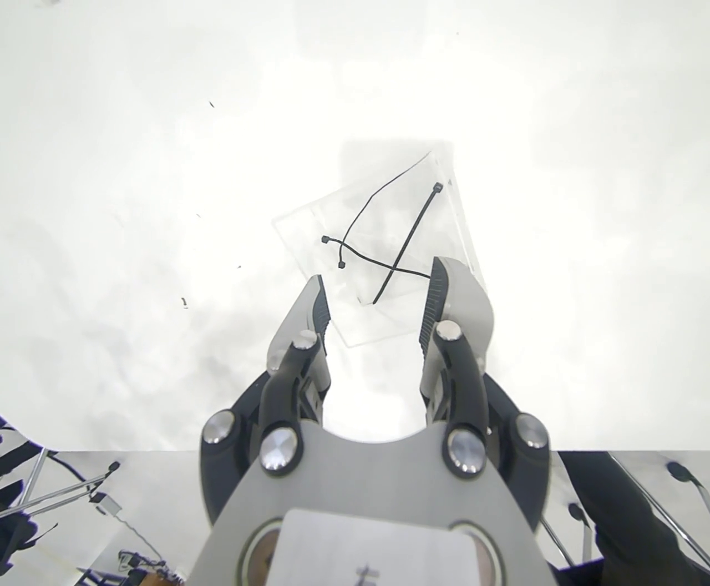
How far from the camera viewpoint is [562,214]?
146 mm

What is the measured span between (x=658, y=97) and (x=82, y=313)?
1.582ft

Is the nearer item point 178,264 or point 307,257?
point 307,257

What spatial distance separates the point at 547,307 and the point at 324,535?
18.2 cm

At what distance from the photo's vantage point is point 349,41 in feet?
0.427

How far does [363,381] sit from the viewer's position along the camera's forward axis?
0.762ft

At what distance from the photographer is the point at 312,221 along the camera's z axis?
17.5cm

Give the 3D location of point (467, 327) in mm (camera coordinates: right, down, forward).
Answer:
(32, 19, 87)

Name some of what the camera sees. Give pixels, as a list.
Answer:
- clear plastic tray (311,232)

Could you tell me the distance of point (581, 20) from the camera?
0.112m

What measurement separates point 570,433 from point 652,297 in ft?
0.444

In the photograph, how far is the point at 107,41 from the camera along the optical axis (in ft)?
0.494

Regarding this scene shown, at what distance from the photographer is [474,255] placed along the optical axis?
0.165 metres

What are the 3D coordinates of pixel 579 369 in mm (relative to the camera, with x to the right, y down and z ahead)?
(154, 73, 187)

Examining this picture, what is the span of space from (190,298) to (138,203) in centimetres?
8.5

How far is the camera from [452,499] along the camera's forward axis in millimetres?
51

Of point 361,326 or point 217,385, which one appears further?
point 217,385

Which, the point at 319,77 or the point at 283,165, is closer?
the point at 319,77
